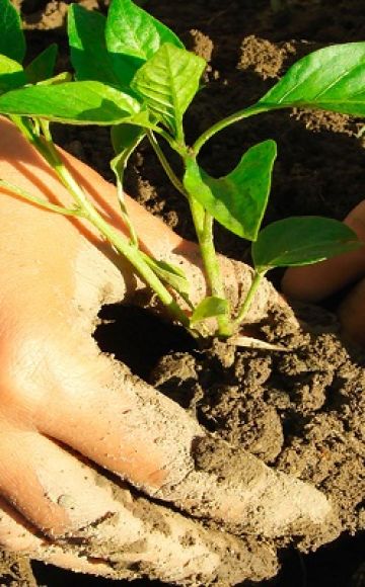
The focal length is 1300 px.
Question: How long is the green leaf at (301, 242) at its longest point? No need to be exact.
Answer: 3 cm

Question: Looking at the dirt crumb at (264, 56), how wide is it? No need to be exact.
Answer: 2 cm

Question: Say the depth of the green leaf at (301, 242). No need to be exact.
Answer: 41 cm

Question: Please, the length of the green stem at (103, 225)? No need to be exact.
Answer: 8 cm

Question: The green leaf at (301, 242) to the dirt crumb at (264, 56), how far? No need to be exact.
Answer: 15 cm

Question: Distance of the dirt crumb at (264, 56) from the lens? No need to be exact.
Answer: 54 cm

